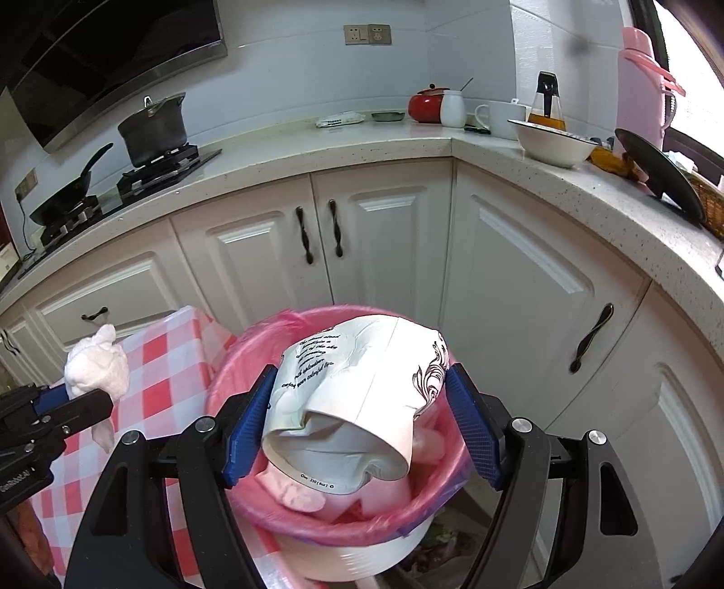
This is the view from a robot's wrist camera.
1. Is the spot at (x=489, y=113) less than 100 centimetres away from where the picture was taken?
Yes
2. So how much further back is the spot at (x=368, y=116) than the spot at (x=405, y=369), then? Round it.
Approx. 76 centimetres
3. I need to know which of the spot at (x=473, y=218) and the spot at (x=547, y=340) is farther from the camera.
The spot at (x=473, y=218)
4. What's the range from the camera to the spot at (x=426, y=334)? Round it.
Approx. 12 centimetres
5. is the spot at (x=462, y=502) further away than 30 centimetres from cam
Yes
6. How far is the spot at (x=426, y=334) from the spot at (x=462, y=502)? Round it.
Approx. 55 centimetres
